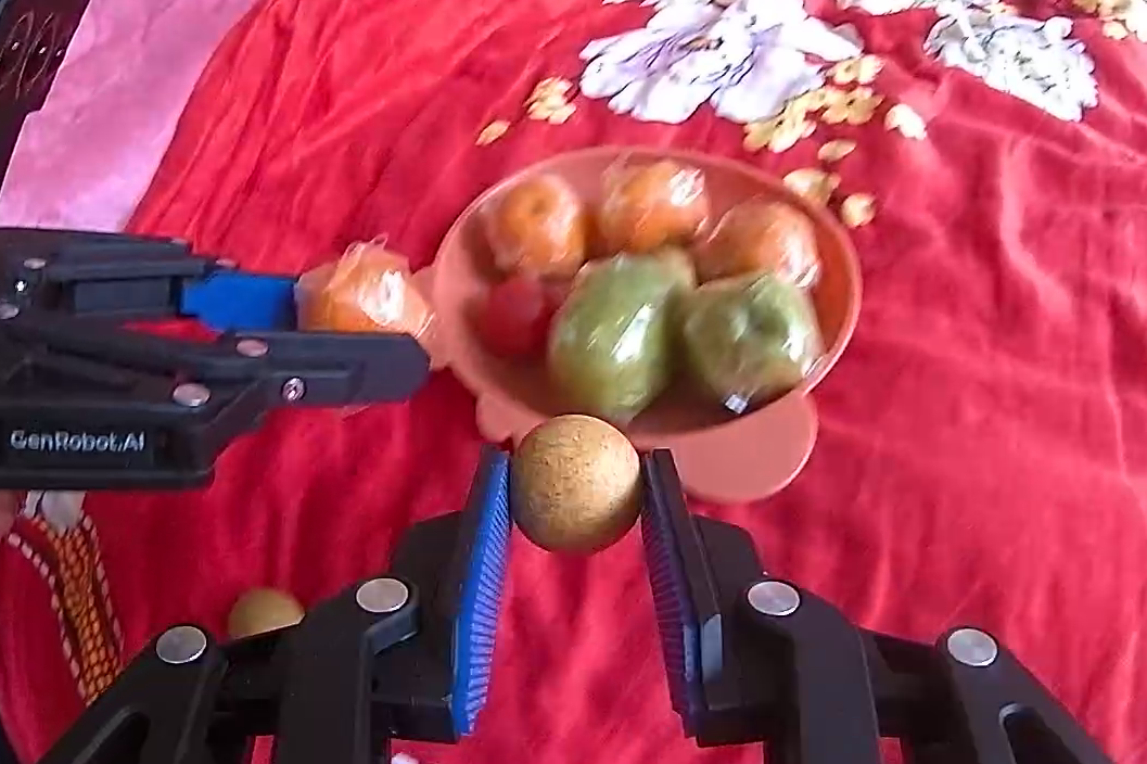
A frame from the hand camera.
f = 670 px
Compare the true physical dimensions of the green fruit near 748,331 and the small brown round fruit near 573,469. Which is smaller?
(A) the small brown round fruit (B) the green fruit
(A) the small brown round fruit
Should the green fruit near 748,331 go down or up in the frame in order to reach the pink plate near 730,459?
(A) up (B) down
(B) down
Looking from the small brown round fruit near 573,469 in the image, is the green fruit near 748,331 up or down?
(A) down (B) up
(B) up
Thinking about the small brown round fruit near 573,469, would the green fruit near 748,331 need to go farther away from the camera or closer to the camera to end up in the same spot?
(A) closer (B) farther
(A) closer
